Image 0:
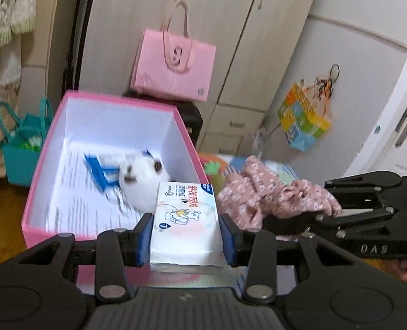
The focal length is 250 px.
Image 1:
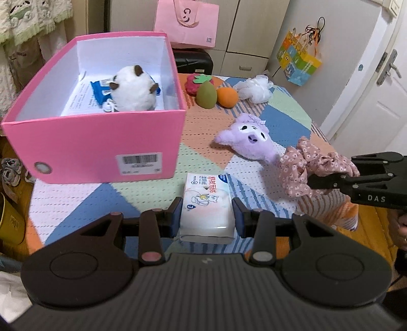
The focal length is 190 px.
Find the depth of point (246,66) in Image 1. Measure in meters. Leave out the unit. 1.203
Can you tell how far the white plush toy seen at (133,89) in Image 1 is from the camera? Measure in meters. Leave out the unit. 0.254
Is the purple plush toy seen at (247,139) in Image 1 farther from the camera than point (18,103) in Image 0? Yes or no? no
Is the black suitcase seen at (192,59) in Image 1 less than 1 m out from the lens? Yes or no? yes
